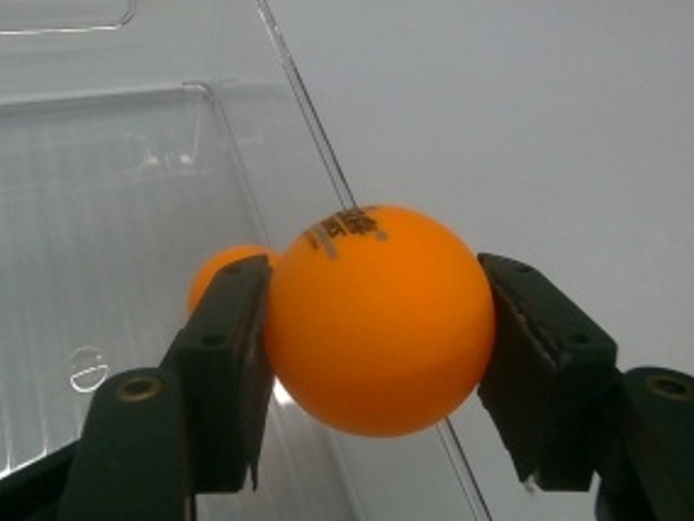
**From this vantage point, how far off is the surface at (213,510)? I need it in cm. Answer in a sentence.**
From the lens, the surface at (213,510) is about 17.0cm away.

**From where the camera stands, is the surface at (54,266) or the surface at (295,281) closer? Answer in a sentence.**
Out of the surface at (54,266) and the surface at (295,281), closest to the camera is the surface at (295,281).

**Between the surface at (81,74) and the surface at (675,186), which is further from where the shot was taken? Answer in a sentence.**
In this photo, of the surface at (675,186) and the surface at (81,74), the more distant one is the surface at (675,186).

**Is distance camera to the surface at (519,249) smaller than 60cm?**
Yes

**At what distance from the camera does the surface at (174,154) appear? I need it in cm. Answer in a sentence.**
The depth at the surface at (174,154) is 22.9cm.

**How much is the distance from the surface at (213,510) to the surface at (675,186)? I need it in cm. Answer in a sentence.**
The distance separating the surface at (213,510) and the surface at (675,186) is roughly 30.0cm.

